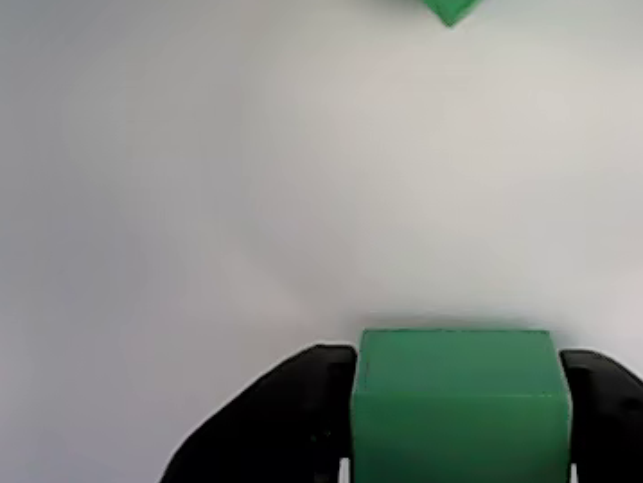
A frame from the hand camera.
What is the Euclidean distance between the spot at pixel (x=162, y=180) and the spot at pixel (x=0, y=40)? Use m. Format: JSON Answer: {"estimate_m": 0.027}
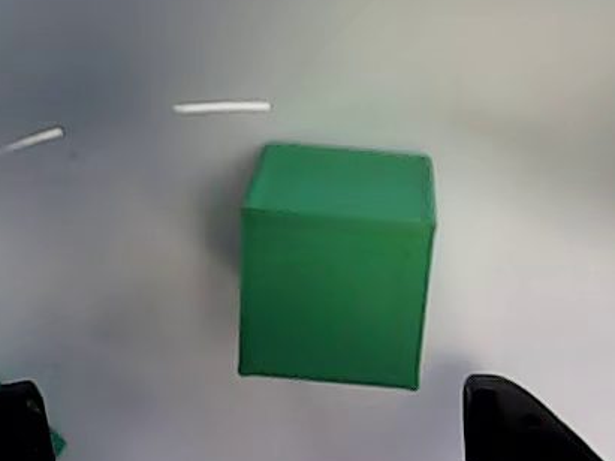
What is the Euclidean distance between the spot at pixel (x=371, y=183) and the spot at pixel (x=69, y=303)? Use m. Format: JSON Answer: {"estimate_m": 0.046}
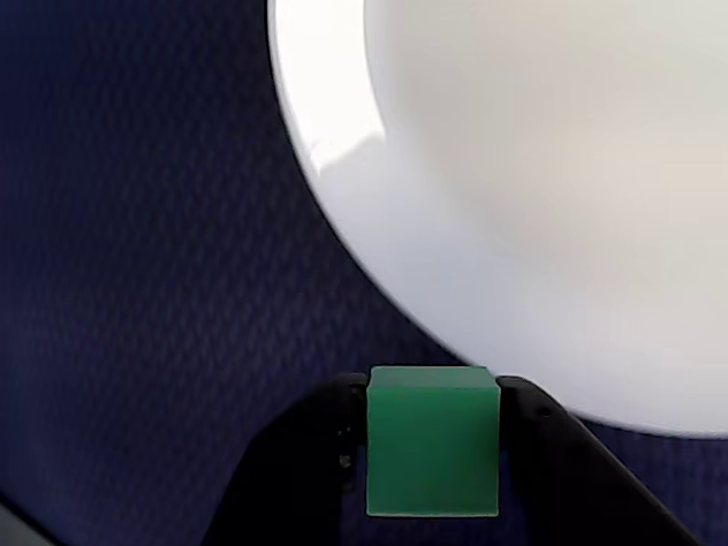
What is the Euclidean distance between the spot at pixel (x=59, y=331) and the spot at pixel (x=148, y=204)? Use m. Format: JSON Answer: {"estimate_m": 0.088}
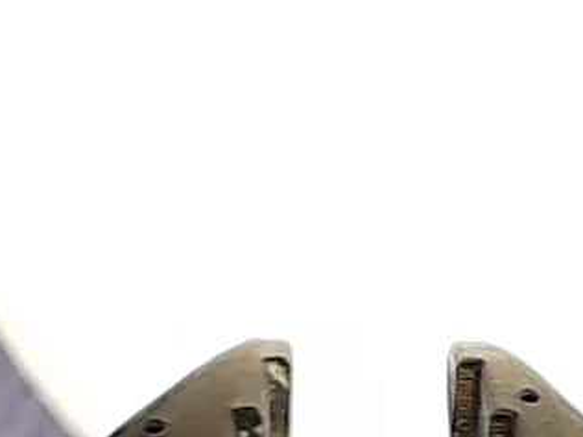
What is the Euclidean distance between the spot at pixel (x=469, y=238) and the spot at pixel (x=358, y=327)? Use m. Format: JSON Answer: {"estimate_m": 0.031}
